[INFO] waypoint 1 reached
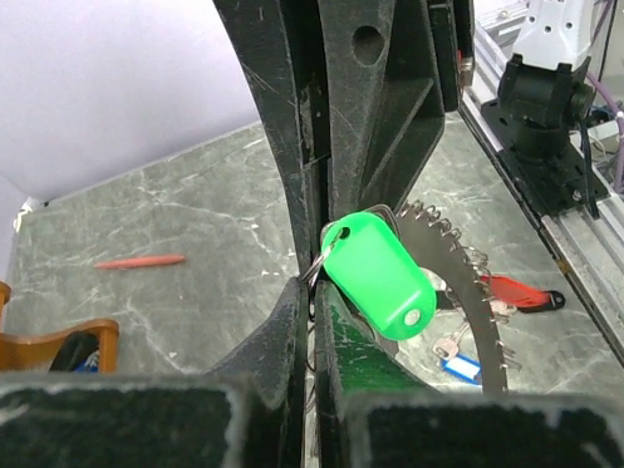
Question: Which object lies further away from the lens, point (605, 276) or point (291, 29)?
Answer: Point (605, 276)

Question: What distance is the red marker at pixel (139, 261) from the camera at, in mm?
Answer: 686 millimeters

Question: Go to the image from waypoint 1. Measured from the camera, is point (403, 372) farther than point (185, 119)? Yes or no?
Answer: No

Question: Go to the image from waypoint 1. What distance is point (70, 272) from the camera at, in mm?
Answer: 718 millimeters

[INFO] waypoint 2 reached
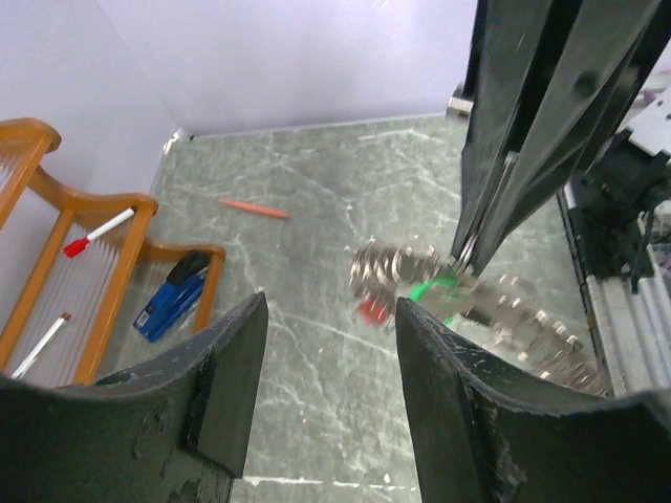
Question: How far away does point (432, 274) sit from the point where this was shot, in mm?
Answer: 183 millimeters

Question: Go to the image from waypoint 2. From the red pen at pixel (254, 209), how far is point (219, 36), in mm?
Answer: 300 millimeters

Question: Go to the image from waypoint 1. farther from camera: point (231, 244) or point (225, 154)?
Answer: Point (225, 154)

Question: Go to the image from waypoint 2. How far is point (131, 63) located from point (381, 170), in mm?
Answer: 498 millimeters

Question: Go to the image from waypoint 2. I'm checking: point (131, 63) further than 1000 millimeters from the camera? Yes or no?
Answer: No

